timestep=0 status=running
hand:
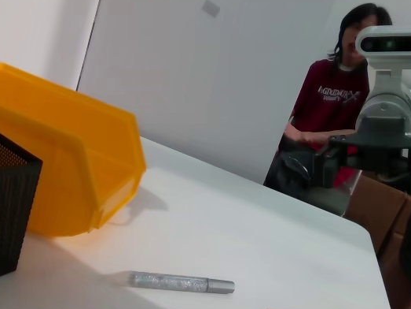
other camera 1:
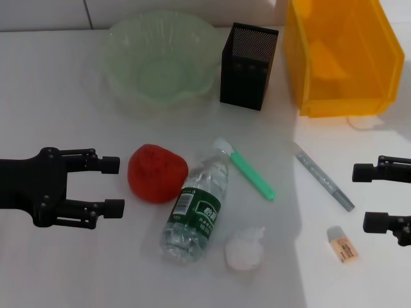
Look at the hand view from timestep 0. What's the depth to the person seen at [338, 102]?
about 218.0 centimetres
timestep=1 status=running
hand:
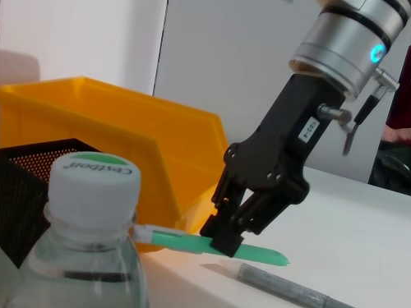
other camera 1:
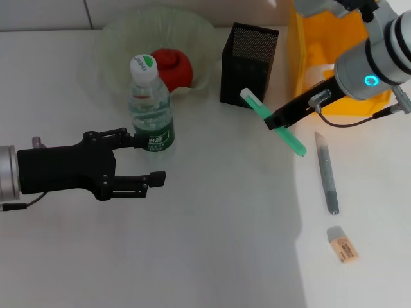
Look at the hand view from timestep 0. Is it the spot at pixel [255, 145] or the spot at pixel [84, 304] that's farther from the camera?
the spot at pixel [255, 145]
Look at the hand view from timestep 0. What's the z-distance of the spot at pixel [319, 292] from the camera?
about 58.5 centimetres
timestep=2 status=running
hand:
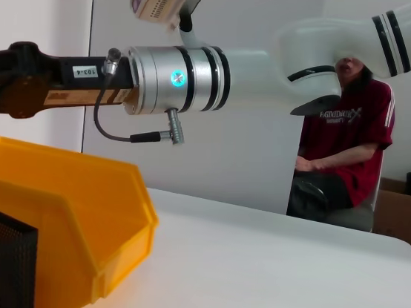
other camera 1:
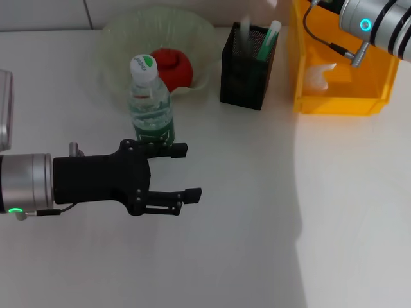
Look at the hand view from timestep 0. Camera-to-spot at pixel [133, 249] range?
about 53.4 centimetres
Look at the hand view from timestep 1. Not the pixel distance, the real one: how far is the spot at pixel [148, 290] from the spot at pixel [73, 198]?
about 27.5 centimetres
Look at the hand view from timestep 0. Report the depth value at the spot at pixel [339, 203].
about 217.1 centimetres
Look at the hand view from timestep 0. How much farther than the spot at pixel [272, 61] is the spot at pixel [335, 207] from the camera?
about 131.9 centimetres
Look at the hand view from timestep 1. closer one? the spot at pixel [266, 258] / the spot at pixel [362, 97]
the spot at pixel [266, 258]
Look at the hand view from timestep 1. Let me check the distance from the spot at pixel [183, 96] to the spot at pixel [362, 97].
about 30.0 centimetres
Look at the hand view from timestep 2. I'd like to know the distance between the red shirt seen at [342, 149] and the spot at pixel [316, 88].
about 177.2 centimetres
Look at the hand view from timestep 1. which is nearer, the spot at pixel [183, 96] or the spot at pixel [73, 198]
the spot at pixel [73, 198]
